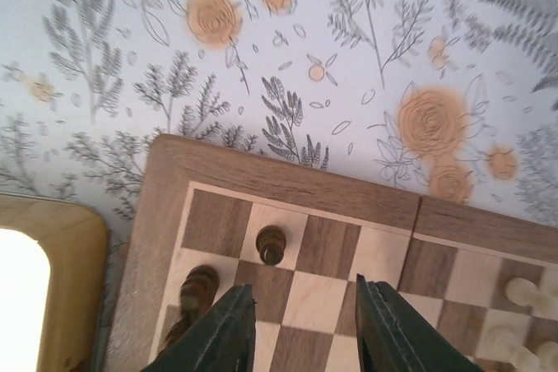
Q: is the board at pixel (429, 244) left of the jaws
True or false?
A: false
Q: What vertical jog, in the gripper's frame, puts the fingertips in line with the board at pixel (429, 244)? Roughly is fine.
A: down: 5 cm
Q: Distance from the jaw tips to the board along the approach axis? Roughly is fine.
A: 9 cm
